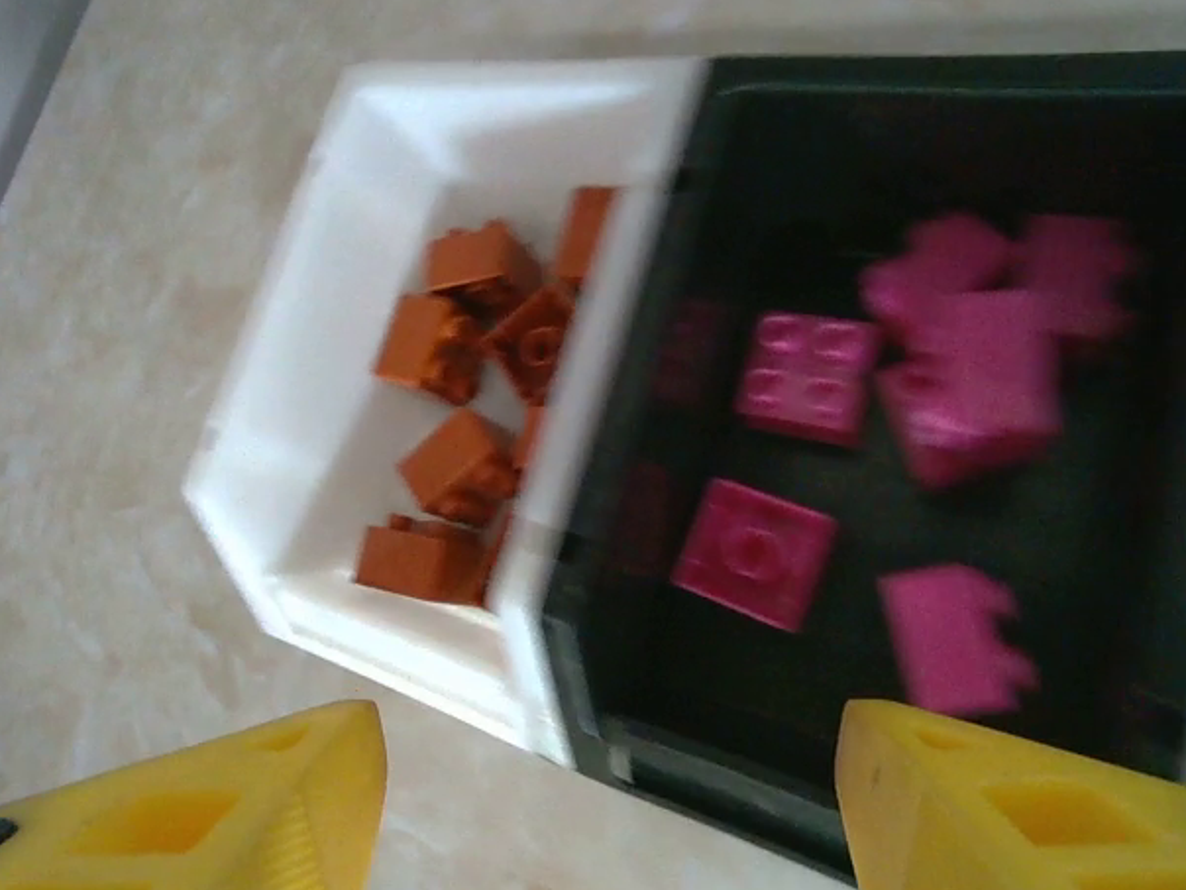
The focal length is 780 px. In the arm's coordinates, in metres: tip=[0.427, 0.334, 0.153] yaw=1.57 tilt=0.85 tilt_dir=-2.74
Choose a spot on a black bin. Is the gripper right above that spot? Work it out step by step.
Black bin: pixel (705, 710)
Going straight down, the gripper lands at: (810, 715)
Error right in the image ≈ -0.029 m
Error up in the image ≈ 0.001 m
Image right, in the arm's axes = (cos(yaw), sin(yaw)) = (cos(1.57), sin(1.57)) = (0.001, 1.000)
Image up, in the arm's axes = (-sin(yaw), cos(yaw)) = (-1.000, 0.001)
Move = error right × image right + error up × image up = -0.029 × (0.001, 1.000) + 0.001 × (-1.000, 0.001) = (-0.001, -0.029) m
New position = tip + move = (0.427, 0.334) + (-0.001, -0.029) = (0.426, 0.305) m
Length of the move = √((-0.001)² + (-0.029)²) = 0.029 m
Lined up (within 0.02 m)? 0.029 ≥ 0.02, so no
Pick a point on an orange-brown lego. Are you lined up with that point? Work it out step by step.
Orange-brown lego: pixel (431, 352)
Going straight down, the gripper lands at: (810, 715)
Error right in the image ≈ -0.109 m
Error up in the image ≈ 0.115 m
Image right, in the arm's axes = (cos(yaw), sin(yaw)) = (cos(1.57), sin(1.57)) = (0.001, 1.000)
Image up, in the arm's axes = (-sin(yaw), cos(yaw)) = (-1.000, 0.001)
Move = error right × image right + error up × image up = -0.109 × (0.001, 1.000) + 0.115 × (-1.000, 0.001) = (-0.115, -0.109) m
New position = tip + move = (0.427, 0.334) + (-0.115, -0.109) = (0.312, 0.225) m
Length of the move = √((-0.115)² + (-0.109)²) = 0.158 m
Lined up (within 0.02 m)? 0.158 ≥ 0.02, so no
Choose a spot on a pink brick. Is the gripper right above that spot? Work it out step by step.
Pink brick: pixel (756, 549)
Going straight down, the gripper lands at: (810, 715)
Error right in the image ≈ -0.007 m
Error up in the image ≈ 0.043 m
Image right, in the arm's axes = (cos(yaw), sin(yaw)) = (cos(1.57), sin(1.57)) = (0.001, 1.000)
Image up, in the arm's axes = (-sin(yaw), cos(yaw)) = (-1.000, 0.001)
Move = error right × image right + error up × image up = -0.007 × (0.001, 1.000) + 0.043 × (-1.000, 0.001) = (-0.043, -0.007) m
New position = tip + move = (0.427, 0.334) + (-0.043, -0.007) = (0.384, 0.327) m
Length of the move = √((-0.043)² + (-0.007)²) = 0.044 m
Lined up (within 0.02 m)? 0.044 ≥ 0.02, so no
